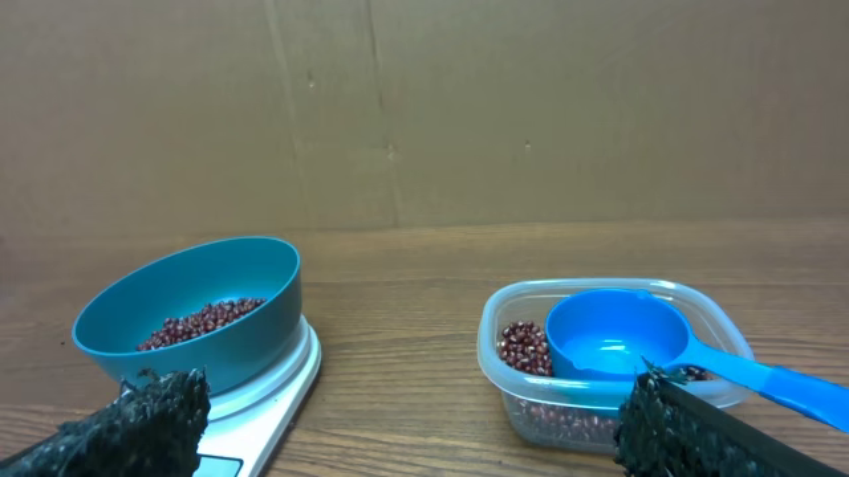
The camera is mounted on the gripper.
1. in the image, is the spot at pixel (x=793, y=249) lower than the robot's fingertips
No.
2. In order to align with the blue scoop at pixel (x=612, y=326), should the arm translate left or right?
Confirmed: right.
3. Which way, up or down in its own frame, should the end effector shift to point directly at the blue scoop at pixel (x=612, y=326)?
You'd move down.
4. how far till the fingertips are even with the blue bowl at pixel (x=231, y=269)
About 0.296 meters along the axis.
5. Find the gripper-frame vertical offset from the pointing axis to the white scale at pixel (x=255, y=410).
Target offset 0.177 meters down.
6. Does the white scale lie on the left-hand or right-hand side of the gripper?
Pretty sure it's left.
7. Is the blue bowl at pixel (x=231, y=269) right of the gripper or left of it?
The answer is left.
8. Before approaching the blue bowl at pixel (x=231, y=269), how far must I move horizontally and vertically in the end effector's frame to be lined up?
The gripper should go 0.188 meters left and 0.132 meters down.
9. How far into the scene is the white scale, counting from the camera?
Estimated at 0.317 meters.
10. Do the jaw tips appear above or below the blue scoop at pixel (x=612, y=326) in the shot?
In the shot, the jaw tips are below the blue scoop at pixel (x=612, y=326).
